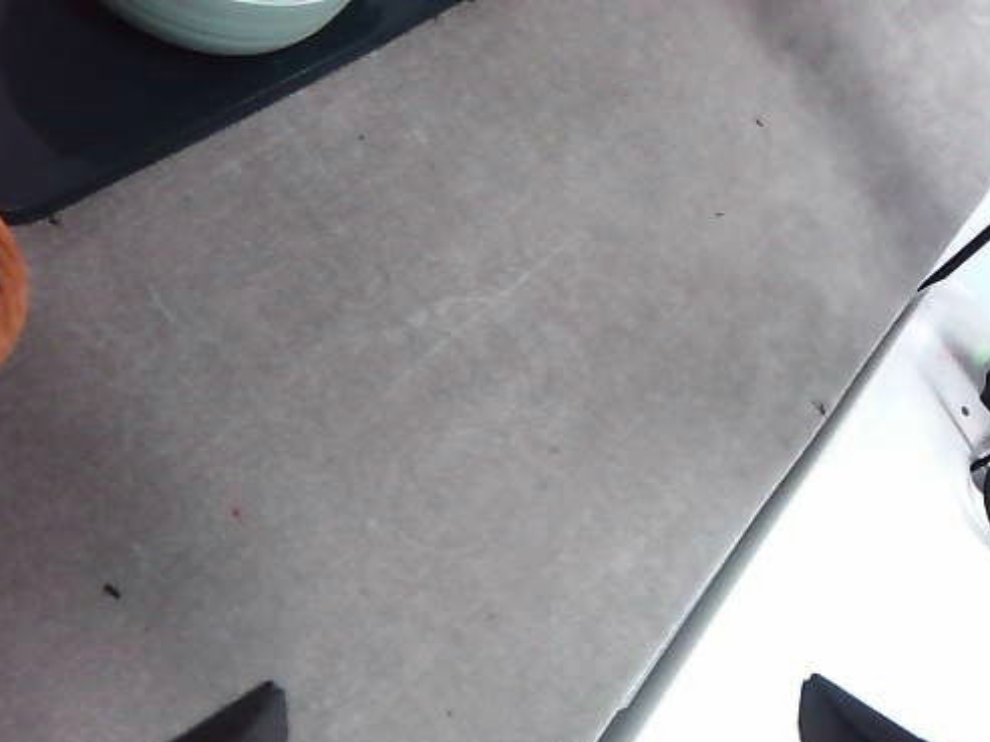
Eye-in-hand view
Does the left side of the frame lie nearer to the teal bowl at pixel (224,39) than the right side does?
Yes
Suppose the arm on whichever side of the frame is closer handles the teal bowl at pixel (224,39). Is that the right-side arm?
No
